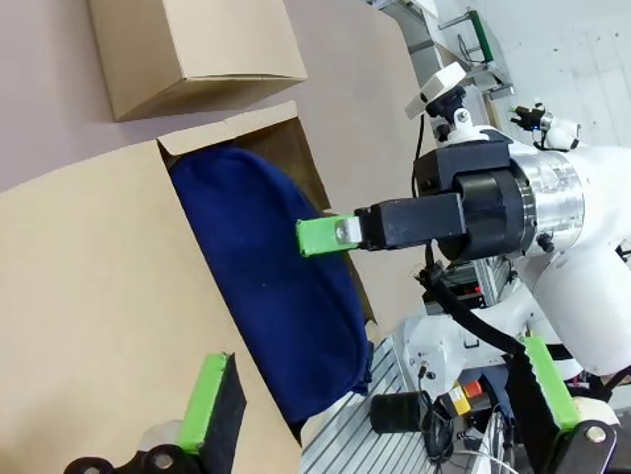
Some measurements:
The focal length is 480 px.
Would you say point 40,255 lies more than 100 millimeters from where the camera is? yes
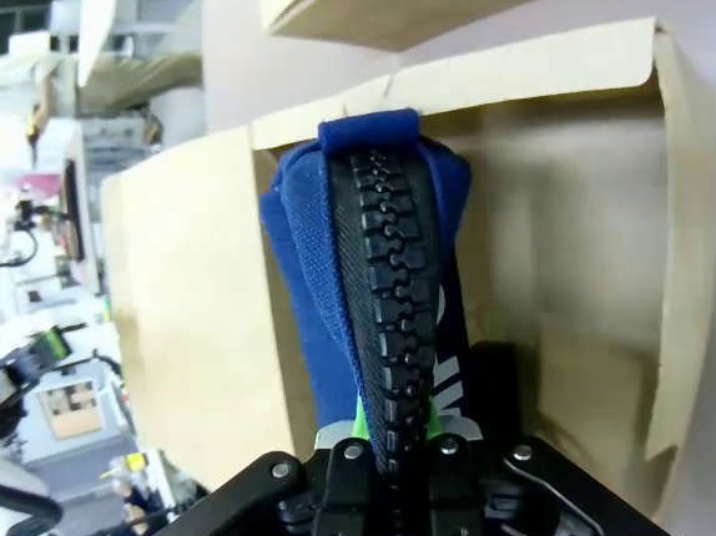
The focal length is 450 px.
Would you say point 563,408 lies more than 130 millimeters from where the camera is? yes
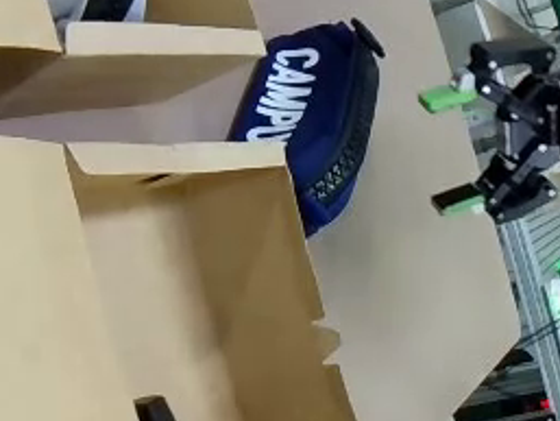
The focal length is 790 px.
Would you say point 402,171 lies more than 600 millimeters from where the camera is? yes
